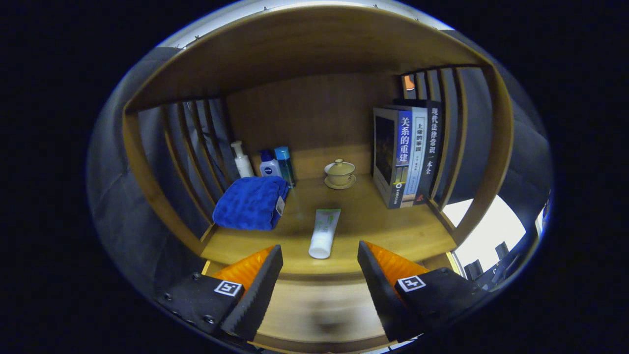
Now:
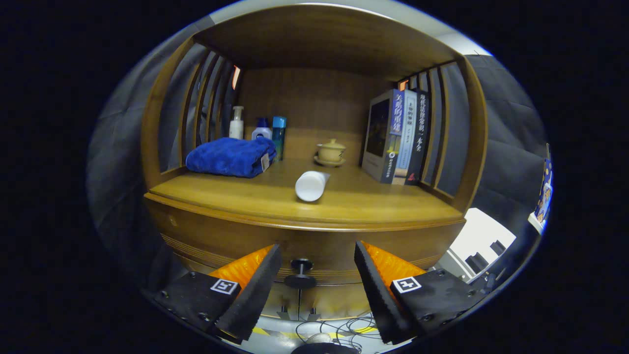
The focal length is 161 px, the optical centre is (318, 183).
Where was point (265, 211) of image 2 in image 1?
[292, 270]
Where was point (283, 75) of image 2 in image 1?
[268, 94]
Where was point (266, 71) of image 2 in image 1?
[248, 93]
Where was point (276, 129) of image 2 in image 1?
[281, 161]
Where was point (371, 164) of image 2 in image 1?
[381, 183]
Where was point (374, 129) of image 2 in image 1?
[381, 147]
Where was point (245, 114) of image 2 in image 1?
[246, 146]
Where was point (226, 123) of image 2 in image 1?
[231, 162]
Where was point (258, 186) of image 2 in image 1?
[281, 239]
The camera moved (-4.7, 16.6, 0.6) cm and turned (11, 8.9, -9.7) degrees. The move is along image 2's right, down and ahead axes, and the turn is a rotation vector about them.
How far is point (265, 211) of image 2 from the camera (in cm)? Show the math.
Match in image 1: (292, 270)
Lens distortion: too large to triangulate
Estimated depth ~ 18.9 cm
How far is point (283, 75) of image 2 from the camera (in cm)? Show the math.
Match in image 1: (268, 94)
Lens distortion: too large to triangulate
Estimated depth ~ 41.7 cm
